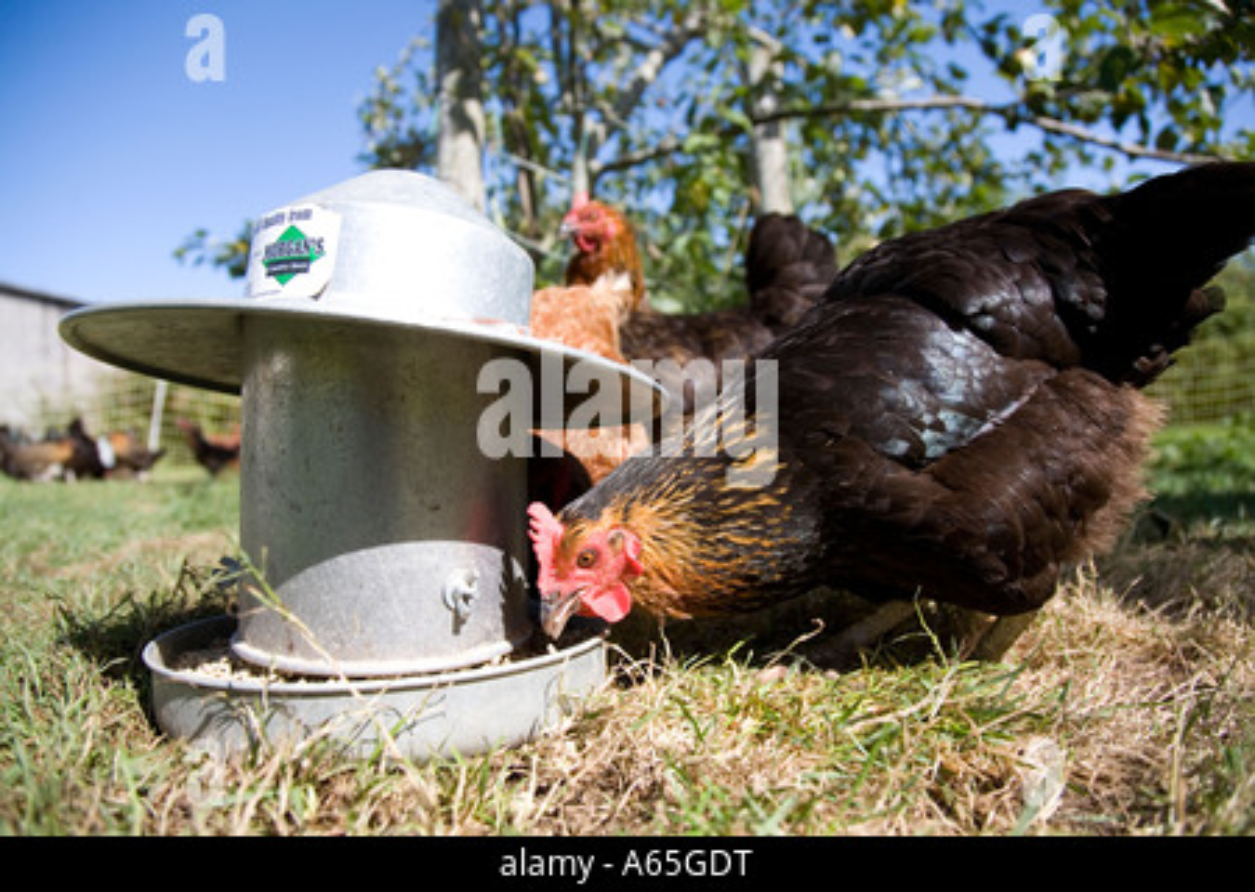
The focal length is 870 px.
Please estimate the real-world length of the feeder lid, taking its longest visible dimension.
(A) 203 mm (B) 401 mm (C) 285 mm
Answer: (B) 401 mm
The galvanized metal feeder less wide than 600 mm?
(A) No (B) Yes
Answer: (B) Yes
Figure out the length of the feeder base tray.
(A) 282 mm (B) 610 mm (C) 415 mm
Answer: (A) 282 mm
